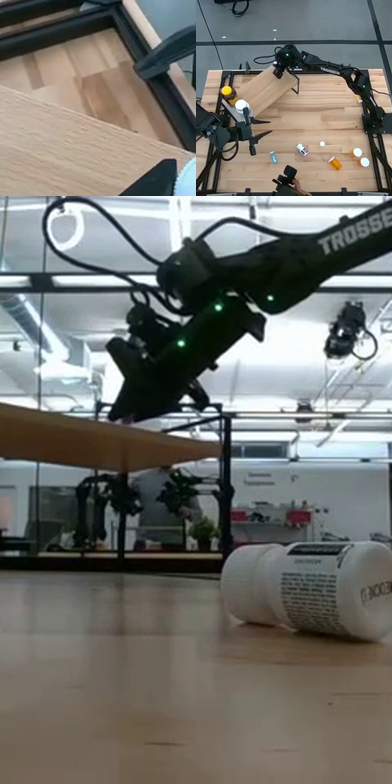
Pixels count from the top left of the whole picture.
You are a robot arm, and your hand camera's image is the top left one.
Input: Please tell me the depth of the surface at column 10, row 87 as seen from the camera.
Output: 0.415m
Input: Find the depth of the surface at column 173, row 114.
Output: 0.346m
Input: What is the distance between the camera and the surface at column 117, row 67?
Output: 0.405m
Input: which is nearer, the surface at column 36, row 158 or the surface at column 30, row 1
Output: The surface at column 36, row 158
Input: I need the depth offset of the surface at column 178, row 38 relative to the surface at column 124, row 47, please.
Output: -0.066m
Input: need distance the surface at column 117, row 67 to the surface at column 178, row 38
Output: 0.079m
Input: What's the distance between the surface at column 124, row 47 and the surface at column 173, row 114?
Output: 0.112m
